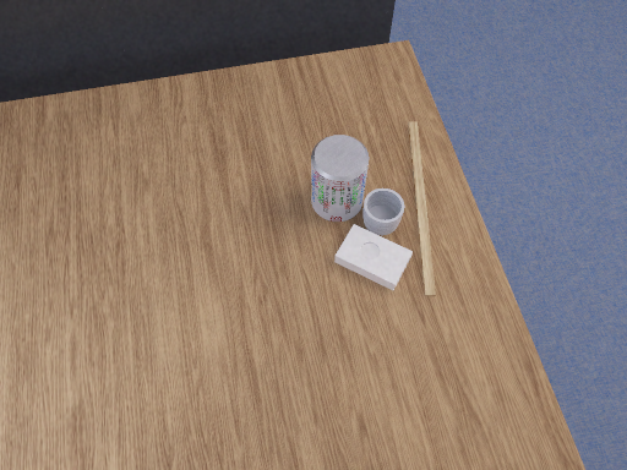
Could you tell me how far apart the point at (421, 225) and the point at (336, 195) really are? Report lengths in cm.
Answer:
14
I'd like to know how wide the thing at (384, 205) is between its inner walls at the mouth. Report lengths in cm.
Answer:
5
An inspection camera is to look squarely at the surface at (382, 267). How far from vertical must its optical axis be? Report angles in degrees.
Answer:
0
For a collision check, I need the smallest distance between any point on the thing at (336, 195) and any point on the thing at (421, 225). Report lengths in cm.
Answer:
8
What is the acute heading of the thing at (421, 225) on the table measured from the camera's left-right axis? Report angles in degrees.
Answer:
90
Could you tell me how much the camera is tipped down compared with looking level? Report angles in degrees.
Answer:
61
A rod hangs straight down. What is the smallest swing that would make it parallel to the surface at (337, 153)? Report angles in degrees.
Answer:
90
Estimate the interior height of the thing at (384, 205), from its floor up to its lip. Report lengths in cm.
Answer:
3
